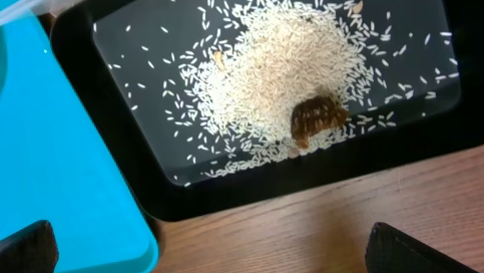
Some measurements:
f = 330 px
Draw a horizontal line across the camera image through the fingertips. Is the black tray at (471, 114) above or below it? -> Above.
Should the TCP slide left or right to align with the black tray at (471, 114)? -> Right.
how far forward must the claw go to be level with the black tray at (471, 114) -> Approximately 5.2 in.
